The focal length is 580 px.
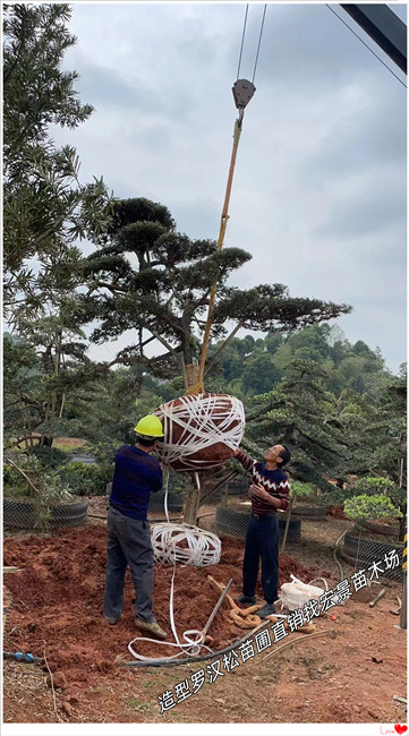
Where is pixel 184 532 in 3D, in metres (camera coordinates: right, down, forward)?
(-0.17, 1.38, 4.87)

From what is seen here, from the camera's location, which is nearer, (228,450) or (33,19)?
(33,19)

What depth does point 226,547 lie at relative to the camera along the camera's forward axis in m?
5.96

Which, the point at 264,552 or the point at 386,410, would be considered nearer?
the point at 264,552

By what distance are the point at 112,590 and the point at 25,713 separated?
1.24m

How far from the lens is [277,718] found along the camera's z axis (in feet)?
8.79

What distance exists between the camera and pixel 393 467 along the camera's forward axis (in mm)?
6645

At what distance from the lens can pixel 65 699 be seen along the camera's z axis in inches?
102

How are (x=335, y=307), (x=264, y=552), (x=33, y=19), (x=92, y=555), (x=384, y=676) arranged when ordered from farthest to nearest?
(x=335, y=307)
(x=92, y=555)
(x=264, y=552)
(x=384, y=676)
(x=33, y=19)

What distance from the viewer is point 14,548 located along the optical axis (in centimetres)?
523

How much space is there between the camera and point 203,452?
4.50 meters

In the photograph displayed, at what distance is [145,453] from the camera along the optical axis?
3.75 m

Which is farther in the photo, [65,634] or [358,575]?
[358,575]

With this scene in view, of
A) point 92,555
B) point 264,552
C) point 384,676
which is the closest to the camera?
point 384,676

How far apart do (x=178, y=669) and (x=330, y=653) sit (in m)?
0.98

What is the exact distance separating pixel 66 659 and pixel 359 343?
2069 inches

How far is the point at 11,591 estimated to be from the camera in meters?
3.97

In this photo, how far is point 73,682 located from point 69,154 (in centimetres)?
243

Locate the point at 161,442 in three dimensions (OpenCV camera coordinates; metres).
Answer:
(-0.34, 0.58, 4.52)

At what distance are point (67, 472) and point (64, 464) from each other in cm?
82

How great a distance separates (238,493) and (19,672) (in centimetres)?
796

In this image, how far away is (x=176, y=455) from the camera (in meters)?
4.53

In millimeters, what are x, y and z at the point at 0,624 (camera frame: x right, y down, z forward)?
(-605, 762, 1722)
